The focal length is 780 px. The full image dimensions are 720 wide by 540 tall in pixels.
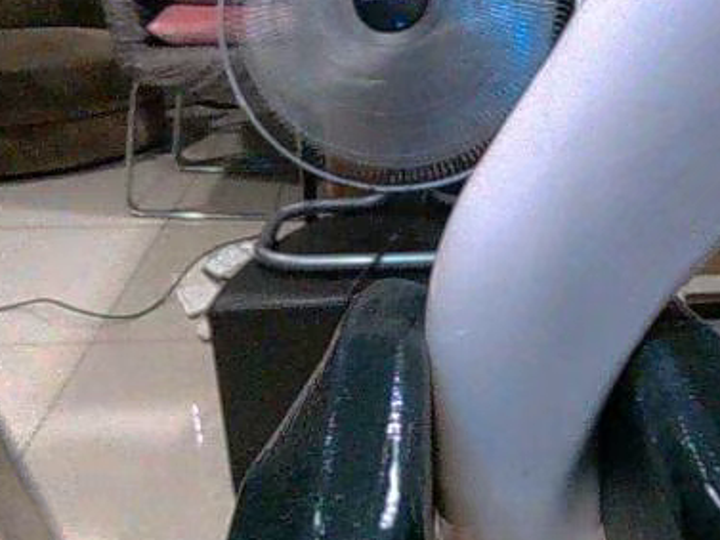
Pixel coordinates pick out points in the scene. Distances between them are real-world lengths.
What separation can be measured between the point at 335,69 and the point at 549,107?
87.1 cm

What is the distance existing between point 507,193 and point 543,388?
19 mm

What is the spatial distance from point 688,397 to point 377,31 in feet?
2.869

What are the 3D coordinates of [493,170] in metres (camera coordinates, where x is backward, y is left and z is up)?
(-0.074, -0.013, 0.010)

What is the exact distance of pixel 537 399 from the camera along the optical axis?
2.85 inches

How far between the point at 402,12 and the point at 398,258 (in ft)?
0.948

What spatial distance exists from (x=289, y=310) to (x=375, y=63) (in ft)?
1.001

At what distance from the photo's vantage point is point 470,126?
0.899 meters

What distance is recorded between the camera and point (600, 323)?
0.069m

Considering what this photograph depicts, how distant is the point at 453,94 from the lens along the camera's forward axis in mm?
896

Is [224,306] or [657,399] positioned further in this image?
[224,306]

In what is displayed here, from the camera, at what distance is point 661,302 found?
0.227ft

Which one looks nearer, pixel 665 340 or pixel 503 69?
pixel 665 340

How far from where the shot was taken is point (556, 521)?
77mm

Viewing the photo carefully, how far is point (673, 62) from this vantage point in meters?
0.060

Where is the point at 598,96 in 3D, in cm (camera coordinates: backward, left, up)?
(-6.4, -2.1, 1.5)

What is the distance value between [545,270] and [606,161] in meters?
0.012

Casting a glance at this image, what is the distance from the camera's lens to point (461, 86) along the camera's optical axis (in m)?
0.893

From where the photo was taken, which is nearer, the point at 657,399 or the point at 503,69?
the point at 657,399

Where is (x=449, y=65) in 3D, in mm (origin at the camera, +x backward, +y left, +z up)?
(-891, -107, 242)

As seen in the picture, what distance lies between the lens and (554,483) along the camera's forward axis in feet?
0.244
